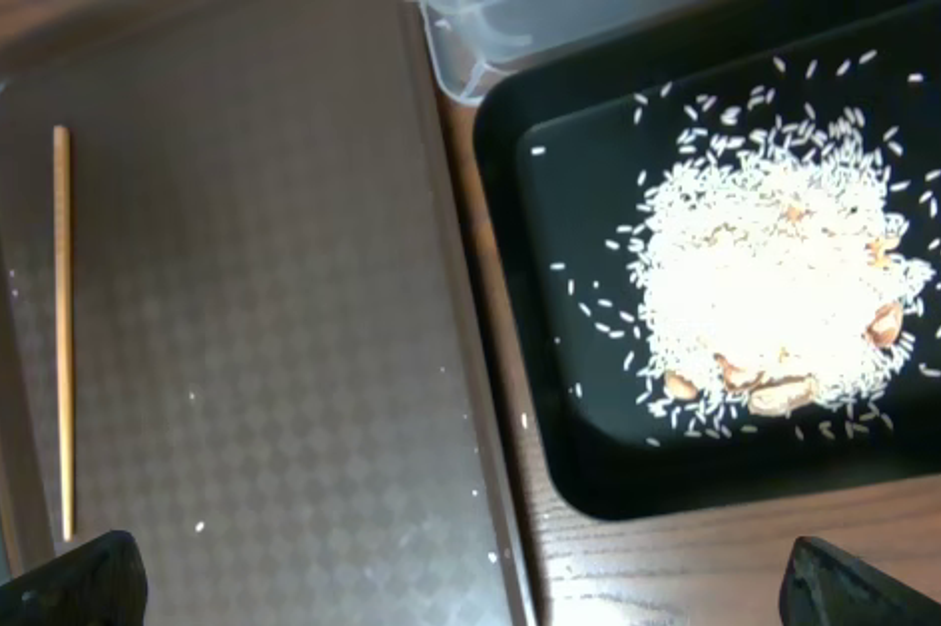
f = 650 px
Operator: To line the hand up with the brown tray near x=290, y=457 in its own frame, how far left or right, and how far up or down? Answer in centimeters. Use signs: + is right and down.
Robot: -8.8, 11.8
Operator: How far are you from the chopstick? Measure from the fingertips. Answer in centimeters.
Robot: 37.1
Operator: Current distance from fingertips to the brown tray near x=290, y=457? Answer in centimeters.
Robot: 26.1
